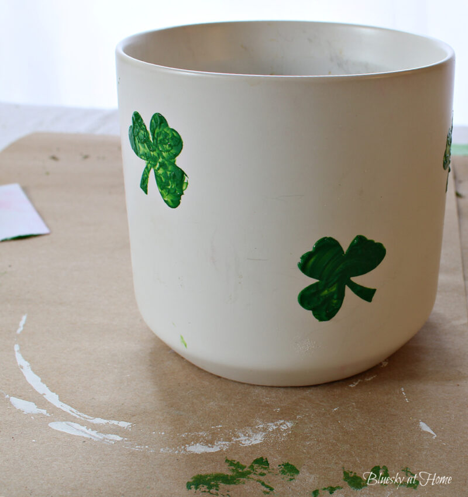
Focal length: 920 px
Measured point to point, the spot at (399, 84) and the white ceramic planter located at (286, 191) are 7.4 centimeters apart.
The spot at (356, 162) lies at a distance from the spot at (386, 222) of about 3.9 centimeters.
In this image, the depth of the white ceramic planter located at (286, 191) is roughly 45.0 centimeters.
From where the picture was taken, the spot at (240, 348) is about 48.9 centimeters away.
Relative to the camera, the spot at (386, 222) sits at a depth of 46.7 centimeters.
